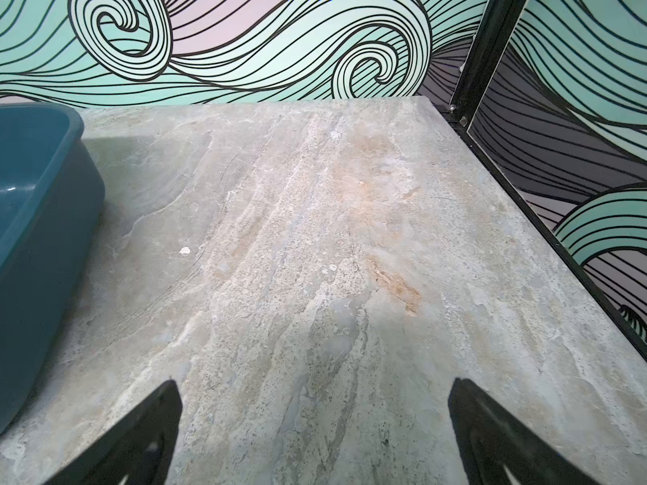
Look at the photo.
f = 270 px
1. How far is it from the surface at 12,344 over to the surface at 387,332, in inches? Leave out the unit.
8.2
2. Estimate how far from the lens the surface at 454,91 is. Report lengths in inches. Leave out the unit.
17.1
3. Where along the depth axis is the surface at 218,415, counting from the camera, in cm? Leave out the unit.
15.3
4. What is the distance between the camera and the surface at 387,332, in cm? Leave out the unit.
18.9
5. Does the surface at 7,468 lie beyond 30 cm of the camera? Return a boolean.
false
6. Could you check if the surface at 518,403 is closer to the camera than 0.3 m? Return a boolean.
true
